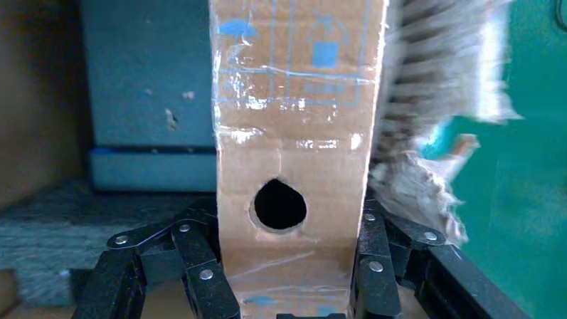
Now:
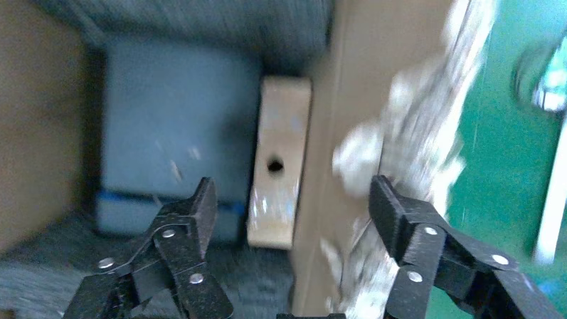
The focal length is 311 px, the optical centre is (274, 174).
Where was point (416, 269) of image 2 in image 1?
on the gripper
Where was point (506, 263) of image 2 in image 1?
on the gripper
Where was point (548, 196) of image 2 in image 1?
out of view
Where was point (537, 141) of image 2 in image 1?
out of view
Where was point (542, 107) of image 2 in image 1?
out of view
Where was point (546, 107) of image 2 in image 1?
out of view
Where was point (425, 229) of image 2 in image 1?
on the gripper
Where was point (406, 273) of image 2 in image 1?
on the gripper
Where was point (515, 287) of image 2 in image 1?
on the gripper
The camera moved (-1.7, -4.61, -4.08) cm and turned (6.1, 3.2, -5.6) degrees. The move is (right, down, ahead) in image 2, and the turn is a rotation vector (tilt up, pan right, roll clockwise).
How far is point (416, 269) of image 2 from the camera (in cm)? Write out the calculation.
Same point in image 1: it moves with the camera, so can't triangulate
Estimated depth ≈ 8.9 cm
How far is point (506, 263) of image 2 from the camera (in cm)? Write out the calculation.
Same point in image 1: it moves with the camera, so can't triangulate
Estimated depth ≈ 9.4 cm
